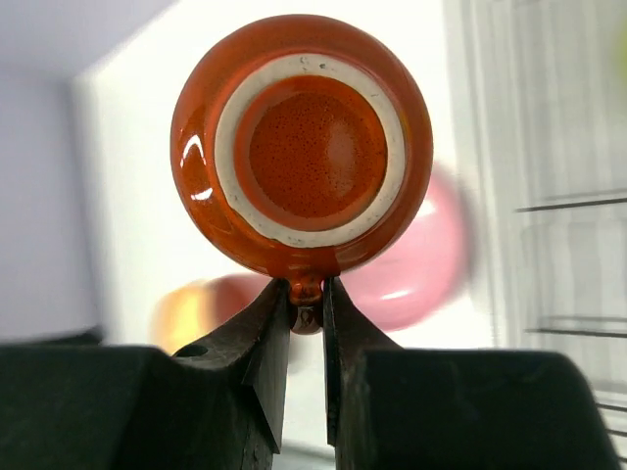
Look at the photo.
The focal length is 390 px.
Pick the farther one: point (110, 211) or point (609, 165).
point (110, 211)

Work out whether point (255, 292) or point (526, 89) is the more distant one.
point (255, 292)

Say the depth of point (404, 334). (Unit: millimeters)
438 mm

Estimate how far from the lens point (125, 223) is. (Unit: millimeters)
760 mm

